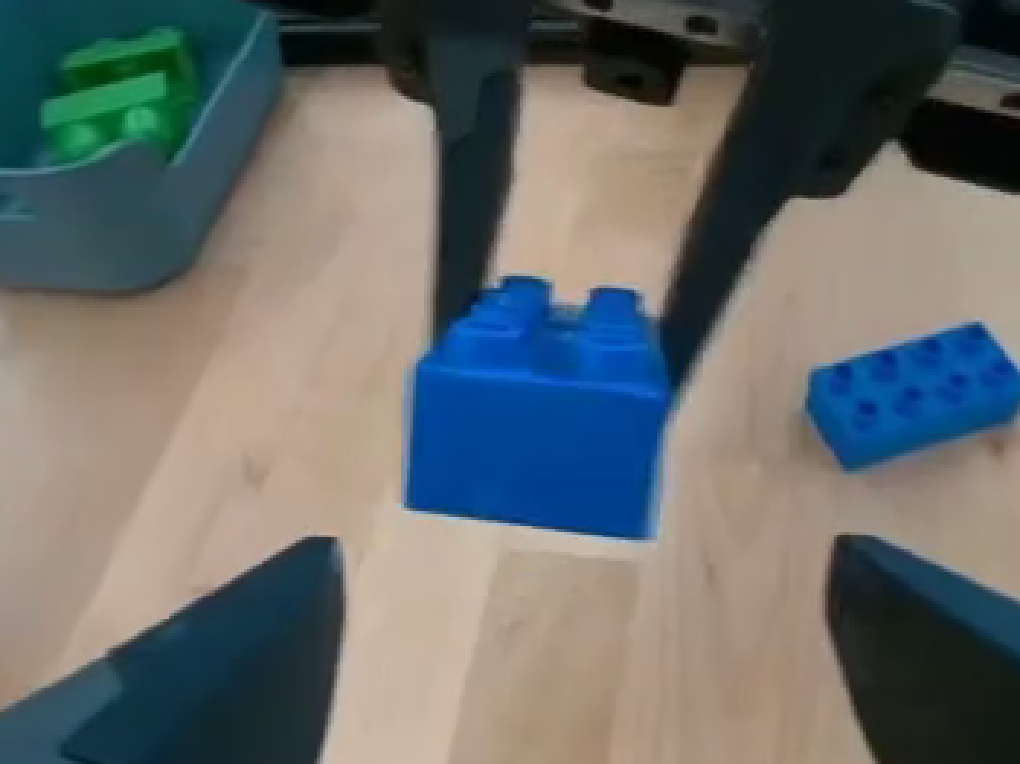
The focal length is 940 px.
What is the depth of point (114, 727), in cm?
6.5
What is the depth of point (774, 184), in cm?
16.1
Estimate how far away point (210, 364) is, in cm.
39.1
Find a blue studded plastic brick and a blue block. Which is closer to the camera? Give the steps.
Blue studded plastic brick: at (931, 390), depth ≈ 31.0 cm
Blue block: at (541, 396), depth ≈ 11.6 cm
Depths: 11.6 < 31.0
Closer: blue block
